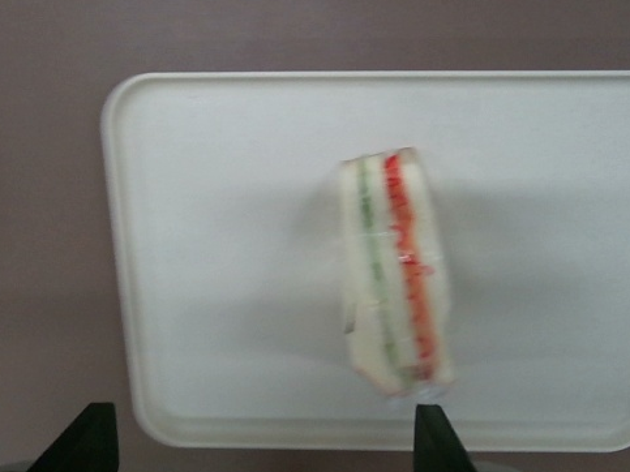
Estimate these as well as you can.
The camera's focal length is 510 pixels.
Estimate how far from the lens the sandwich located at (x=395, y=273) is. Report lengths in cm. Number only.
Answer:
25.7
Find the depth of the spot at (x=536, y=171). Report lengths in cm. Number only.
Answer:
32.7
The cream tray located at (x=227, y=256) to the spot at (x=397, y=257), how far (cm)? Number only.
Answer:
13.3
